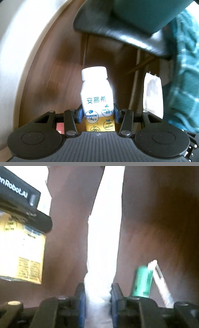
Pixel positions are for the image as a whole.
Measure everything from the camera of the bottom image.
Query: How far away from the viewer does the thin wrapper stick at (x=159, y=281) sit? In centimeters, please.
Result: That's 66.3 cm.
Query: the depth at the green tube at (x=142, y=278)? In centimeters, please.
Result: 63.9 cm from the camera.
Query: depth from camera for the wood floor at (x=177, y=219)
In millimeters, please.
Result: I'd say 714 mm.
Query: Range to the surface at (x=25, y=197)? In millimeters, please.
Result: Around 148 mm.
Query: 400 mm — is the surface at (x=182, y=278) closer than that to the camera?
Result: nope
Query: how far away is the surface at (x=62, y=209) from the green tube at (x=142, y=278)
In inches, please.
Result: 16.8 in or so.
